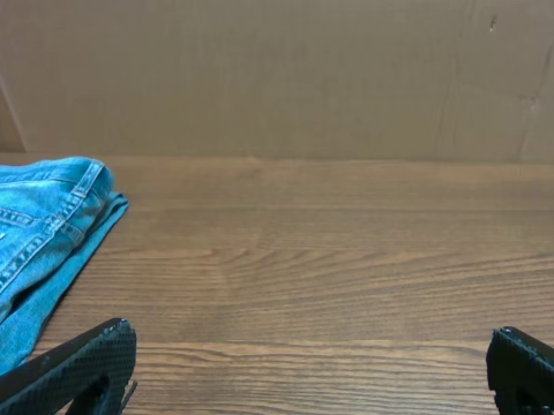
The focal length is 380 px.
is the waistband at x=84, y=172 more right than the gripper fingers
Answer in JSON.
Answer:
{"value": false}
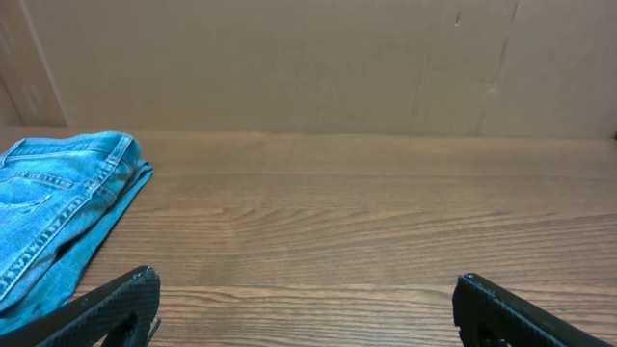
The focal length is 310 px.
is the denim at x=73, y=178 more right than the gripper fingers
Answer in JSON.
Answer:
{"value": false}
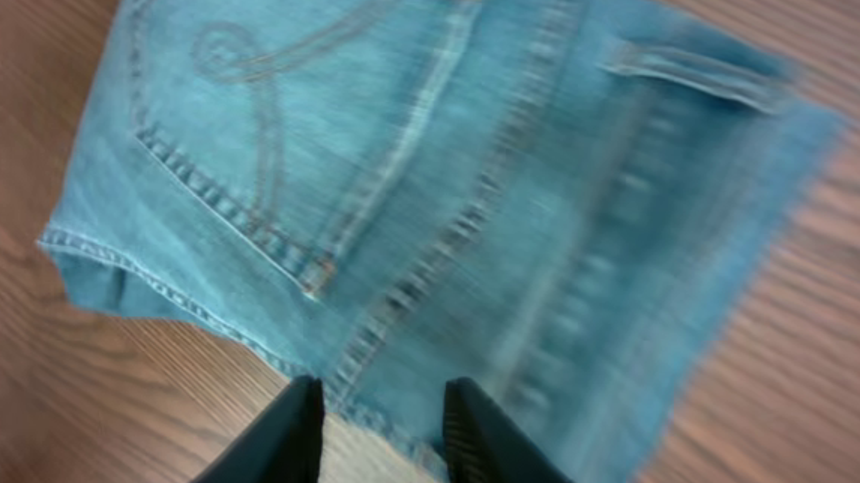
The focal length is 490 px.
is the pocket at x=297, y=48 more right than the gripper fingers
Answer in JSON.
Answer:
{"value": false}
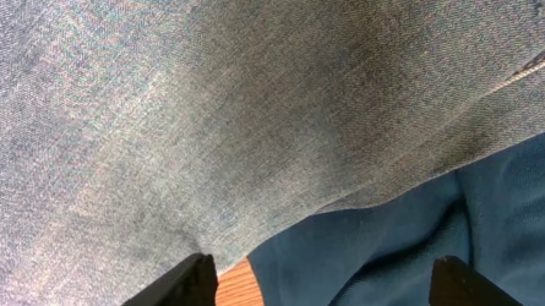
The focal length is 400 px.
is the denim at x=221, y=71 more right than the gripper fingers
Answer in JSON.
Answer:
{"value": false}
